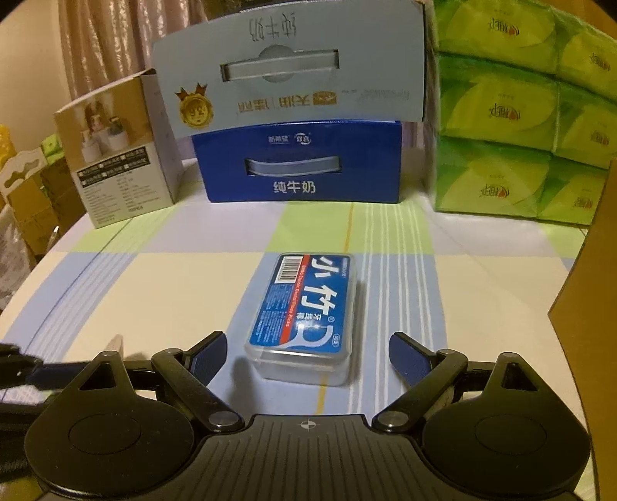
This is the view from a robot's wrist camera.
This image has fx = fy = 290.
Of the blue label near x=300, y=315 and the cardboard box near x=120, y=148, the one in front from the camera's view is the blue label.
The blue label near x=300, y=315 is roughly 4.6 cm across.
